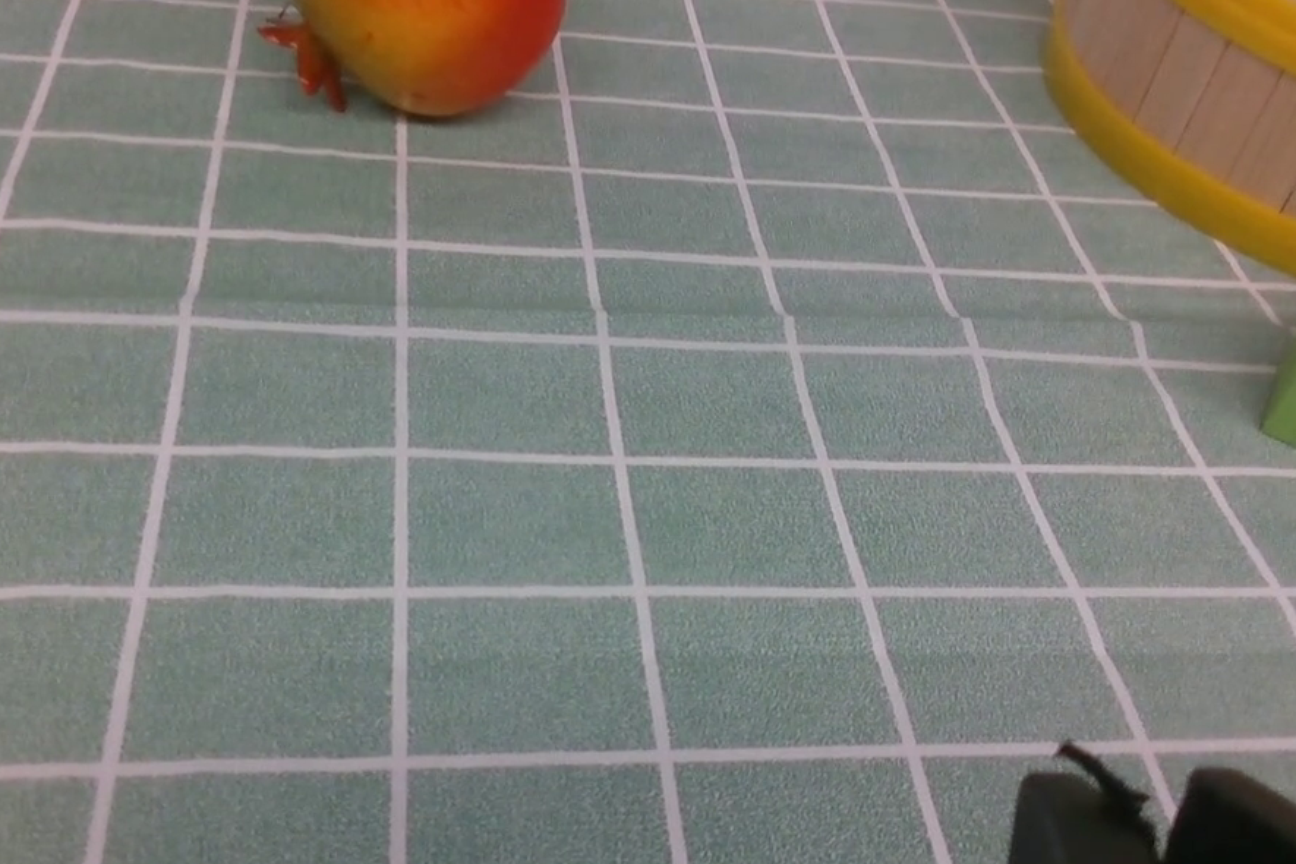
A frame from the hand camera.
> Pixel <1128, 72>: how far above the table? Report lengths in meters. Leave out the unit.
0.026
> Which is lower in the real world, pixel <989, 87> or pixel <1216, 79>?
pixel <989, 87>
